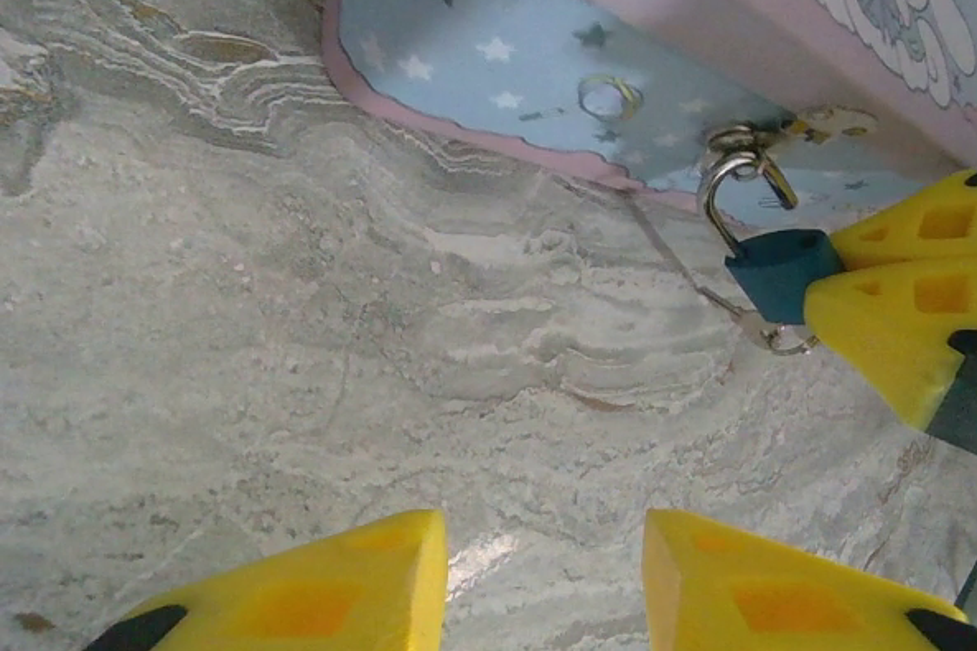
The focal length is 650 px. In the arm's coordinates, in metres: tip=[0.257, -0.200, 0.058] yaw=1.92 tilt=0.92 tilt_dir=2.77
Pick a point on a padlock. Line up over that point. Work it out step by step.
Padlock: pixel (778, 264)
Where the gripper would land: (388, 514)
Error right in the picture ≈ 0.072 m
Error up in the picture ≈ 0.055 m
Picture right, in the arm's axes = (cos(yaw), sin(yaw)) = (cos(1.92), sin(1.92)) = (-0.342, 0.940)
Picture up, in the arm's axes = (-sin(yaw), cos(yaw)) = (-0.940, -0.342)
Move = error right * picture right + error up * picture up = 0.072 * (-0.342, 0.940) + 0.055 * (-0.940, -0.342) = (-0.076, 0.049) m
Target = tip + move = (0.257, -0.200) + (-0.076, 0.049) = (0.181, -0.151) m
Distance to move = sqrt((-0.076)^2 + 0.049^2) = 0.090 m
Lined up before the move (within 0.02 m)? 0.090 >= 0.02, so no
